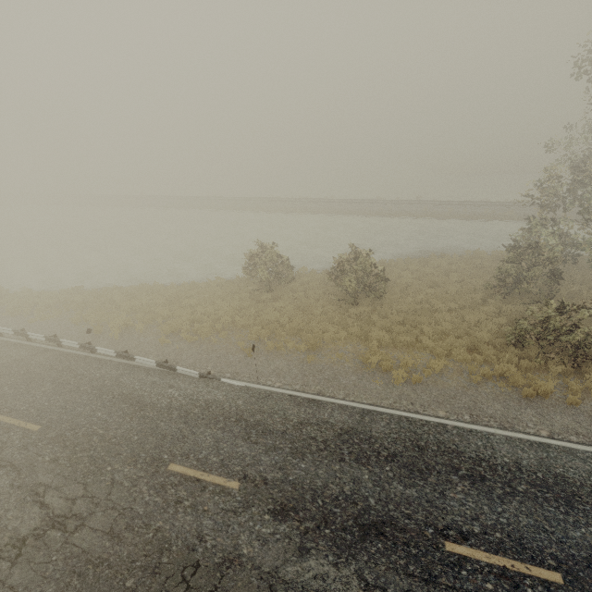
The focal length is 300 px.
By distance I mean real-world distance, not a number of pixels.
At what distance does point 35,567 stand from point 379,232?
29.2 m

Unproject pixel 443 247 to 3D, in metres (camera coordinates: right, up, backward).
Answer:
(12.27, 4.04, -24.62)

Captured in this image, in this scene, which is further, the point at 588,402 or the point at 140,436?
the point at 588,402

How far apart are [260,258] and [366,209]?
2133cm

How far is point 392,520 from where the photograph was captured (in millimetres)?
7227

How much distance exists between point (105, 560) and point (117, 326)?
36.0ft

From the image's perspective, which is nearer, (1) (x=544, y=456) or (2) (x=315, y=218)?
(1) (x=544, y=456)

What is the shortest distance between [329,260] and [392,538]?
60.9 feet

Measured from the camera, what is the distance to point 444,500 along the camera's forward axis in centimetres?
756

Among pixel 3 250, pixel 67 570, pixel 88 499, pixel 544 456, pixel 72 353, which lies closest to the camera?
pixel 67 570

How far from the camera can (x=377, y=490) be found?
7.84 metres

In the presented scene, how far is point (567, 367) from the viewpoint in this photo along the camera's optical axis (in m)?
11.4

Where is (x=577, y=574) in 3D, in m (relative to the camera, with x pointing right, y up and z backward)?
(5.92, -5.86, -6.22)

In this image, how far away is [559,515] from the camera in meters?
7.17

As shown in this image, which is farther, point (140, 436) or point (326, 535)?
point (140, 436)

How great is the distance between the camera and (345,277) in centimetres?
1535

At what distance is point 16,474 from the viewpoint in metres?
8.67

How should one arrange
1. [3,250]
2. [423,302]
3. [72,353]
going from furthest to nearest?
[3,250]
[423,302]
[72,353]
